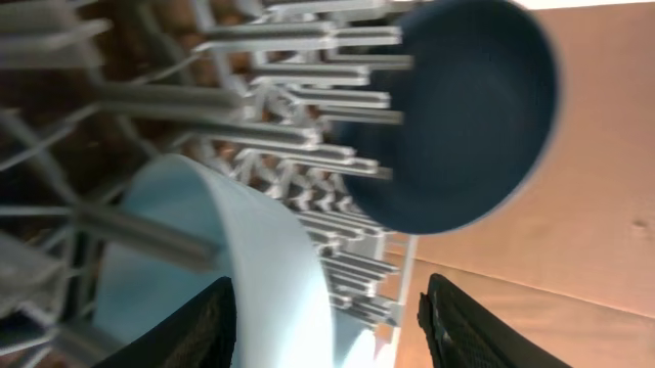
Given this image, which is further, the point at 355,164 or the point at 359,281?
the point at 359,281

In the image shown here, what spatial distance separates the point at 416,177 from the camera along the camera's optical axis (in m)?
0.303

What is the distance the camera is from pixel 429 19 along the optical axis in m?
0.291

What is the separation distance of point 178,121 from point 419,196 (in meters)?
0.204

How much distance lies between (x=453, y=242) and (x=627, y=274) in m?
0.215

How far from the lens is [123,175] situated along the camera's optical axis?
169 mm

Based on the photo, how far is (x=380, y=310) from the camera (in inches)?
16.41

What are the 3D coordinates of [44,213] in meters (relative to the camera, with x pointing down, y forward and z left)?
(0.012, 0.133, 0.113)

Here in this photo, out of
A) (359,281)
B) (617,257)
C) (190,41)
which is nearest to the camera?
(190,41)

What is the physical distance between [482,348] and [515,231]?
49.5cm

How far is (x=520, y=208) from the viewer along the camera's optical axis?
0.482 metres

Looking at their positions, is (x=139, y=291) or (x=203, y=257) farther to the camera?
(x=139, y=291)

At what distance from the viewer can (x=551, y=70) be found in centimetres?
21.2

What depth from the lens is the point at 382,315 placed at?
41.8 cm

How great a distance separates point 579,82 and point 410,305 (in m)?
0.411

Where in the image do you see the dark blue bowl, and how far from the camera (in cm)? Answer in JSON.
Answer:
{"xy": [462, 112], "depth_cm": 28.6}

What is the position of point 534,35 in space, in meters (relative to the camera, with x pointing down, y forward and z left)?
(-0.100, 0.223, -0.142)

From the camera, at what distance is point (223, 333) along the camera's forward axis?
0.084 metres
